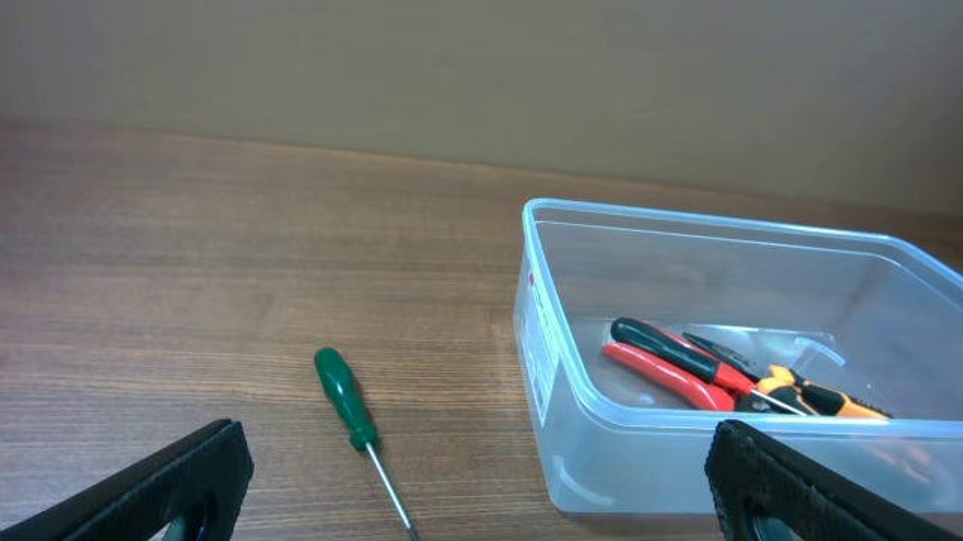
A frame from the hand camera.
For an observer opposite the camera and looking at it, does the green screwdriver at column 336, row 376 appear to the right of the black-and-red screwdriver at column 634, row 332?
Yes
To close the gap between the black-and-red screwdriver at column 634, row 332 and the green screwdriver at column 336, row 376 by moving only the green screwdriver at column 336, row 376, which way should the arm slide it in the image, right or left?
Right
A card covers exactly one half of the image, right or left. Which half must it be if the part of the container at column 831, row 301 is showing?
Left
